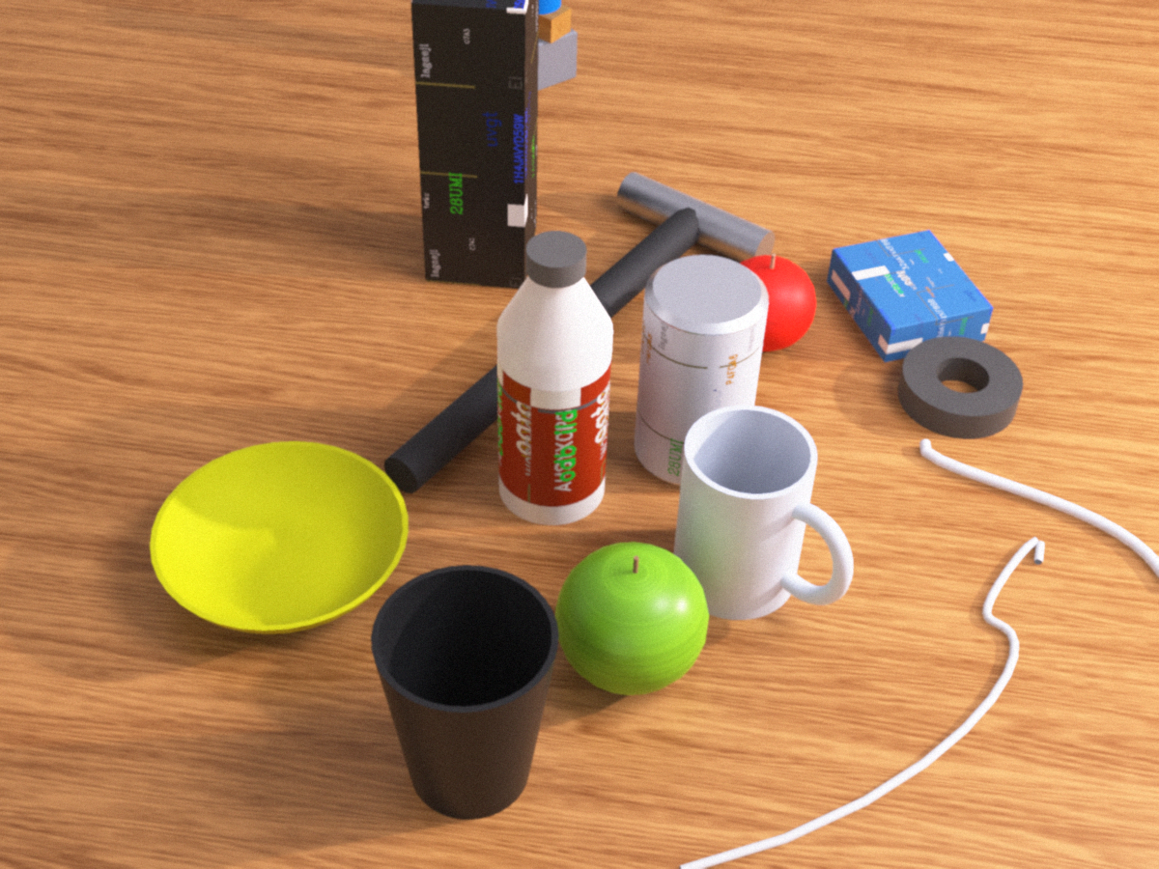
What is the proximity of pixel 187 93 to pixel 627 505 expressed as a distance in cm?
52.6

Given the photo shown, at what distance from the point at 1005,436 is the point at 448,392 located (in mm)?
335

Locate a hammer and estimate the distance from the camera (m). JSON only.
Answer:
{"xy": [613, 293], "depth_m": 0.999}

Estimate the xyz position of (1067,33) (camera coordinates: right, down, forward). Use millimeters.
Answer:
(396, -325, 1290)

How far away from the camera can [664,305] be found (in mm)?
836

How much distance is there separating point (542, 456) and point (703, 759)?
7.19 inches

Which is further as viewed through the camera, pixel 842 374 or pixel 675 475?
pixel 842 374

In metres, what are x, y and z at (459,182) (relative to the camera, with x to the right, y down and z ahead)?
(-0.074, -0.155, 0.981)

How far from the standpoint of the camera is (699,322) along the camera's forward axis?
32.55 inches

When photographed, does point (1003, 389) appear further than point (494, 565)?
Yes

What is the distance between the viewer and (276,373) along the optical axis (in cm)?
97.1

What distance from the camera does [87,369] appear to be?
0.969 m

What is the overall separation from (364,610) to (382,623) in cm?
13.6

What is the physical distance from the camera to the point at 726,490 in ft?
2.559

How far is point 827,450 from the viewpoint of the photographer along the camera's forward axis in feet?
3.069

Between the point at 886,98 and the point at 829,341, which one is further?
the point at 886,98

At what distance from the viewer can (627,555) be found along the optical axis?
0.780m

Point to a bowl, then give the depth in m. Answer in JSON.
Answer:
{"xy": [279, 537], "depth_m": 0.870}

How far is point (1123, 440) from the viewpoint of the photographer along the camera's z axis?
948 mm
